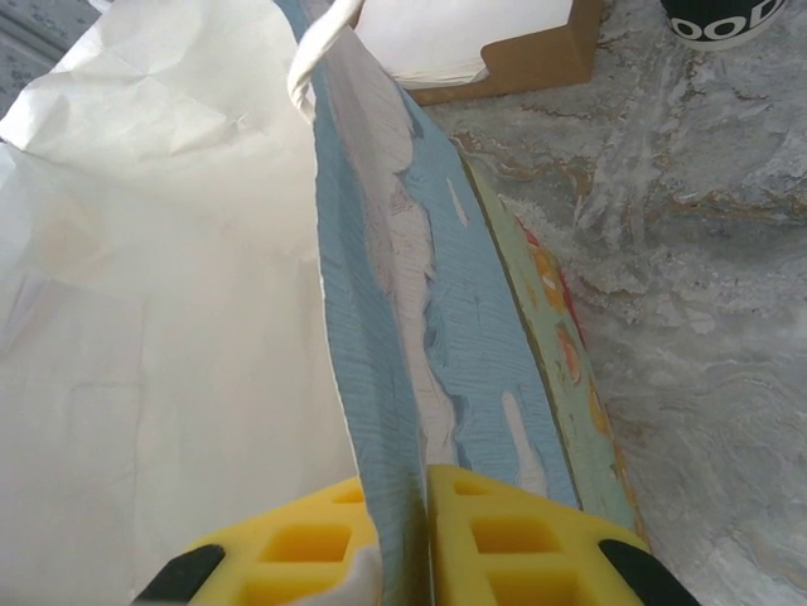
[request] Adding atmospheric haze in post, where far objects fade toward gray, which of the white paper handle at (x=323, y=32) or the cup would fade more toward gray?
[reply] the cup
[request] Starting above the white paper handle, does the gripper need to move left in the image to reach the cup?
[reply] no
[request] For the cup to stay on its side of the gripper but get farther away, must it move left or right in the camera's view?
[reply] right
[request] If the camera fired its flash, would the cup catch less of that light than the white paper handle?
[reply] yes
